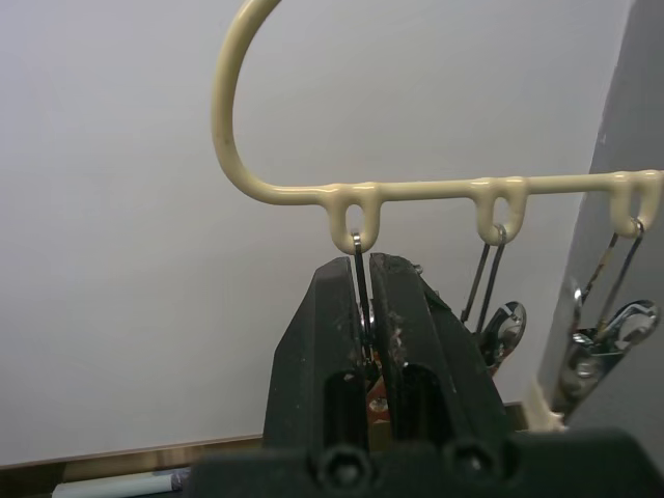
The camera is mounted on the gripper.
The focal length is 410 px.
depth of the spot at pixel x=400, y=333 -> 7.1 cm
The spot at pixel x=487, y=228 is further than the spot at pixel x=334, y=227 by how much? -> 2.6 cm
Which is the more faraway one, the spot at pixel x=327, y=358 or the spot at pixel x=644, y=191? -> The spot at pixel x=644, y=191
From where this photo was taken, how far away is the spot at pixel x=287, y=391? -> 6.5 cm
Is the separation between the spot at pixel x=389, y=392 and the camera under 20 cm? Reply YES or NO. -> YES
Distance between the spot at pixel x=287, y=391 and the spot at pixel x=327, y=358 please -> 0.8 cm
